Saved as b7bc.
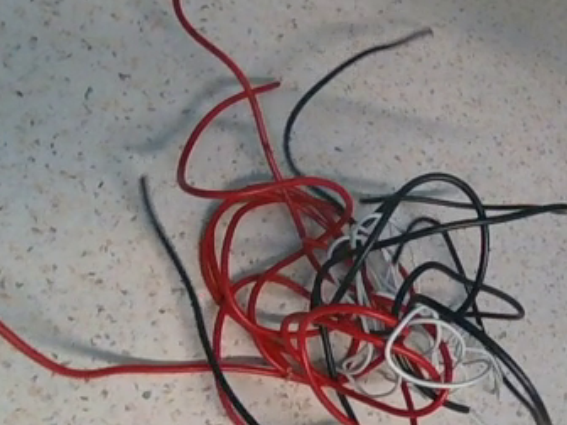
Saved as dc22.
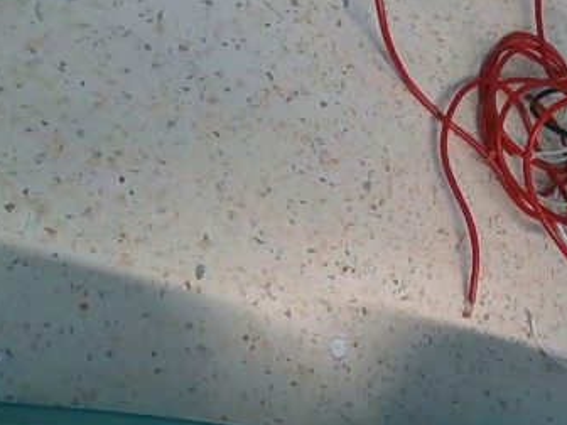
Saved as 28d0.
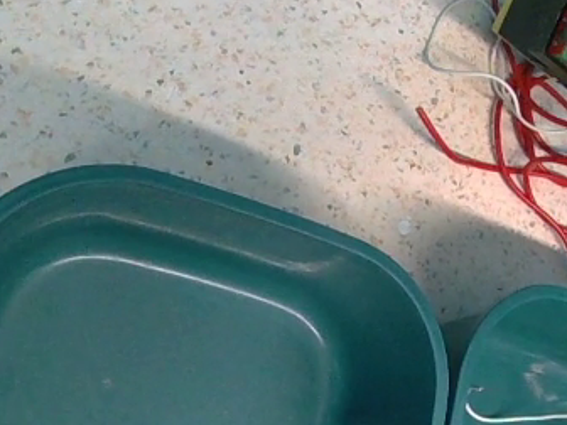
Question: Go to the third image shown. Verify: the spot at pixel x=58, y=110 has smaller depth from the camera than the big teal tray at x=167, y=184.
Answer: No.

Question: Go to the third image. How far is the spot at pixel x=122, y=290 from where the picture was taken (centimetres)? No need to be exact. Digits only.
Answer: 25

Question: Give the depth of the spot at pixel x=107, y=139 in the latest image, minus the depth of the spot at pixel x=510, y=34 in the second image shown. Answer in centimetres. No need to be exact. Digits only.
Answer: -8

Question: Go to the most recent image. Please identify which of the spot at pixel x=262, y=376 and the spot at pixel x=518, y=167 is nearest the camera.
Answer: spot at pixel x=262, y=376

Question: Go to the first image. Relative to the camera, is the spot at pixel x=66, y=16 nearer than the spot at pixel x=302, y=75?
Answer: Yes.

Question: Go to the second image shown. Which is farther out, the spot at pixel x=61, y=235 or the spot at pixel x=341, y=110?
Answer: spot at pixel x=341, y=110

